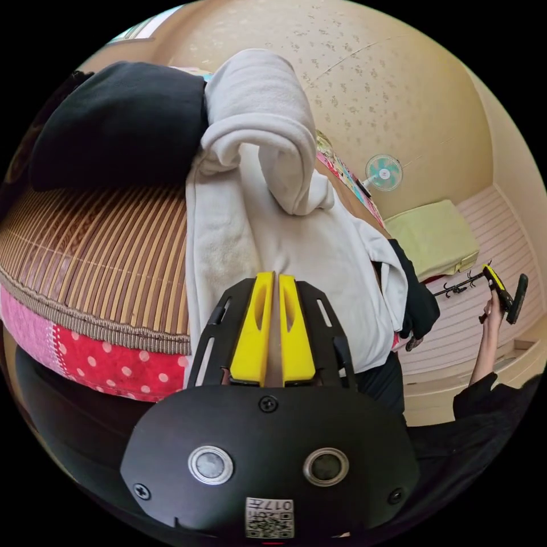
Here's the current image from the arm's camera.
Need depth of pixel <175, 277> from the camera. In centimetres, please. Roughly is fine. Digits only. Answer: 12
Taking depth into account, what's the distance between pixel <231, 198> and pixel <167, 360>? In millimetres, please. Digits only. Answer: 162
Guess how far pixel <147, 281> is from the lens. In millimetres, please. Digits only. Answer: 104
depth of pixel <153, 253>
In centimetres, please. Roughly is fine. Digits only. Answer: 11
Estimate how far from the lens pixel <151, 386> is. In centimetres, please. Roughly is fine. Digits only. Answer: 9
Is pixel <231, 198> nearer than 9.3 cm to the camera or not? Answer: Nope
